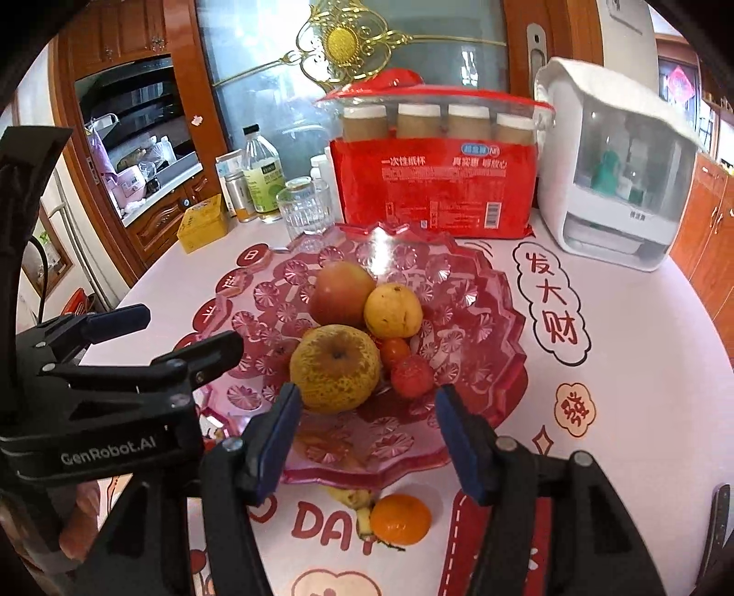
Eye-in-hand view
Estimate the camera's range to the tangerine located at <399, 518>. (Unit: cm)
14.0 centimetres

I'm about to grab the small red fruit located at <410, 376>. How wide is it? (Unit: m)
0.032 metres

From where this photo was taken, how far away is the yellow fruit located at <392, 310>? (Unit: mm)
241 millimetres

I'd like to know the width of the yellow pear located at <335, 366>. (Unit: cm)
6.8 centimetres

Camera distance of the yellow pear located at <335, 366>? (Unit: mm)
191 millimetres

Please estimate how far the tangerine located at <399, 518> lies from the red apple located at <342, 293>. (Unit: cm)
18.9 centimetres

